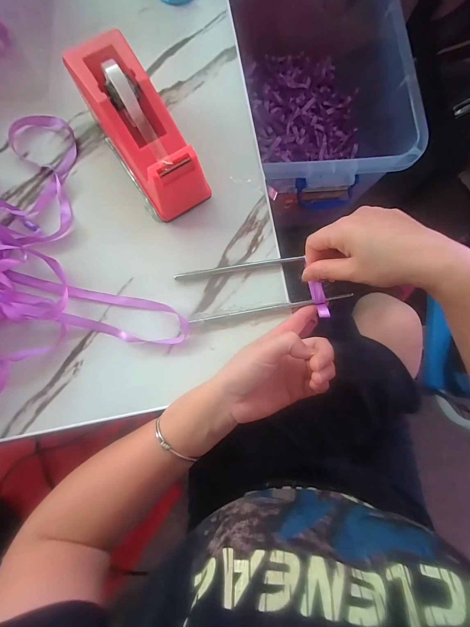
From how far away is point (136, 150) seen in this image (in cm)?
26.8

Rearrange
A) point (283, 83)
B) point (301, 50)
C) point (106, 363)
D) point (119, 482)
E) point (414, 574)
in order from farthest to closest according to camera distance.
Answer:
1. point (301, 50)
2. point (283, 83)
3. point (106, 363)
4. point (119, 482)
5. point (414, 574)

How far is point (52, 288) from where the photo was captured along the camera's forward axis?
296mm

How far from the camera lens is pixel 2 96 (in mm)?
331

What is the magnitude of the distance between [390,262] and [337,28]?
75.7 centimetres

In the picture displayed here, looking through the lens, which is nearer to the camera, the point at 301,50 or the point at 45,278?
the point at 45,278

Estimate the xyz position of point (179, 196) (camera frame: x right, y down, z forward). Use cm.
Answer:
(-5.3, -11.4, 28.5)

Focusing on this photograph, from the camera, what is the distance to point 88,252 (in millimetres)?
304

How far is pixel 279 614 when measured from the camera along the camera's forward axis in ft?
0.560

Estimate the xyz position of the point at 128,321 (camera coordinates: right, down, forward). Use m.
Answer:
(-0.108, 0.009, 0.296)

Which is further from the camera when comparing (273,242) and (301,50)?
(301,50)

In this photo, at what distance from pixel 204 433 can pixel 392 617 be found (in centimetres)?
17.0

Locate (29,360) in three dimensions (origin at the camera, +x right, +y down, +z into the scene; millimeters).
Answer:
(-199, 46, 286)

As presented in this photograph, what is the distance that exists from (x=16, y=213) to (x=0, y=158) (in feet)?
0.240

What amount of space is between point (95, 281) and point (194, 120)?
21.3cm

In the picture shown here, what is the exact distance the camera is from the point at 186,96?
33.6 centimetres

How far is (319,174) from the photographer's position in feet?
1.515

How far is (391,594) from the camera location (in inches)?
6.84

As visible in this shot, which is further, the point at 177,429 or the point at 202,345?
the point at 202,345

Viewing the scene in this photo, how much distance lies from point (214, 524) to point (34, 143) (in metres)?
0.415

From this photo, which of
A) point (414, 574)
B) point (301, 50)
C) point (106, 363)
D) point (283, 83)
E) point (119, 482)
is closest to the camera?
point (414, 574)

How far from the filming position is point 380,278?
235 millimetres

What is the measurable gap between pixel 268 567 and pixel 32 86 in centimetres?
51.7
